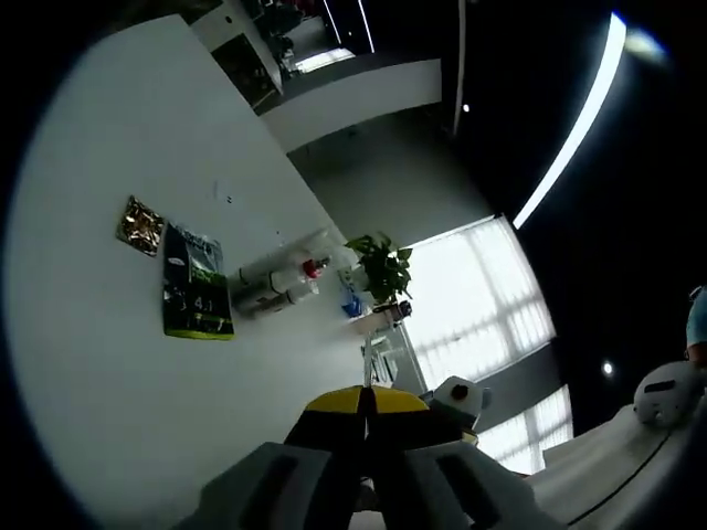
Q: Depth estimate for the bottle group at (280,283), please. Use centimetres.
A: Approximately 29.7 cm.
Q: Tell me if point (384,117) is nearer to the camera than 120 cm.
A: no
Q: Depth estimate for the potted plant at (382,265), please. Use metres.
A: Its depth is about 1.111 m.
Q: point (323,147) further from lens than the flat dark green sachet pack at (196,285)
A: yes
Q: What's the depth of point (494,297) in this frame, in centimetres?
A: The camera is 235.3 cm from point (494,297).
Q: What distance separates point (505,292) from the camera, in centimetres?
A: About 234.0 cm.
